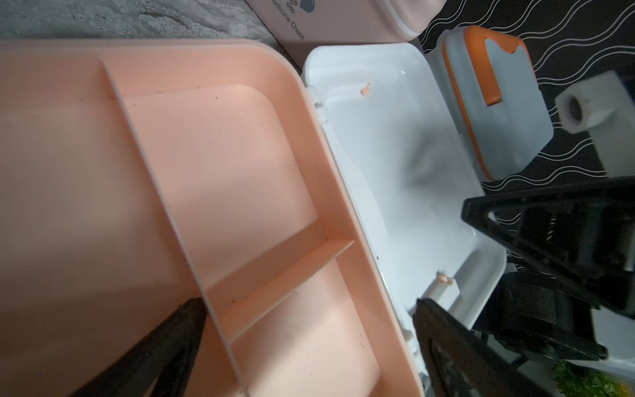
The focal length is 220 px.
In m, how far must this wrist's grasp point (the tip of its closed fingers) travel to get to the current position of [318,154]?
0.080

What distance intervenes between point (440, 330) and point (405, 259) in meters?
0.095

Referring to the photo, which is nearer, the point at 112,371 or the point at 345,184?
the point at 112,371

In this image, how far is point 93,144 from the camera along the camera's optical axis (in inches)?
3.86

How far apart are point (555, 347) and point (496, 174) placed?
0.212 m

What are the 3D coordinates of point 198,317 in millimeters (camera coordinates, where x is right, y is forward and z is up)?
(-47, 91, -50)

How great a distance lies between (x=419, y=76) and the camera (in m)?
0.229

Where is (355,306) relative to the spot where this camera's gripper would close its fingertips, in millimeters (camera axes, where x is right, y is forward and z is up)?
(30, 60, -27)

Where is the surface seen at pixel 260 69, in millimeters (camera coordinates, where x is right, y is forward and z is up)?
(-30, 129, 65)

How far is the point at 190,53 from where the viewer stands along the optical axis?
0.101m

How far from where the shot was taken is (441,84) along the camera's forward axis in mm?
238

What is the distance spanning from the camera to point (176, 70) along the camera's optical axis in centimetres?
10.5

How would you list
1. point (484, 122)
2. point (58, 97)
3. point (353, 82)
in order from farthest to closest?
1. point (484, 122)
2. point (353, 82)
3. point (58, 97)

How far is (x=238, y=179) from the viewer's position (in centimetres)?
12.7

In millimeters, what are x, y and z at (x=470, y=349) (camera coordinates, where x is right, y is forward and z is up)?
(47, 66, -45)

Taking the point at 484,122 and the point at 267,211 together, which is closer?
the point at 267,211

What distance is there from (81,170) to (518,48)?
461 mm

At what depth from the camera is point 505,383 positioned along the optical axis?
5.5cm

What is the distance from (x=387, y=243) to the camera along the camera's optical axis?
16.2cm

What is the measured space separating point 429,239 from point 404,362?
3.66 inches

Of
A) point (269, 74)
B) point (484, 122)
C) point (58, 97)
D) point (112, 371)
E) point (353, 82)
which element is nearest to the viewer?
point (112, 371)

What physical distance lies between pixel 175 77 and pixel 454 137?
248mm

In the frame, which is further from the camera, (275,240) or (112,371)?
(275,240)

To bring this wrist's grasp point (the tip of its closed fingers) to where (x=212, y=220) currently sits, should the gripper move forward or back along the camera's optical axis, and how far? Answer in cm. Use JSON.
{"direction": "forward", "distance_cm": 2.3}

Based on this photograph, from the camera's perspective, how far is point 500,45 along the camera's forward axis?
9.82 inches

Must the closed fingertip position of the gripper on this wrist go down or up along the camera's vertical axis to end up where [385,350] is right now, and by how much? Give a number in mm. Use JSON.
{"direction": "down", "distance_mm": 50}

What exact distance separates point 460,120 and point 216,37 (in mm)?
268
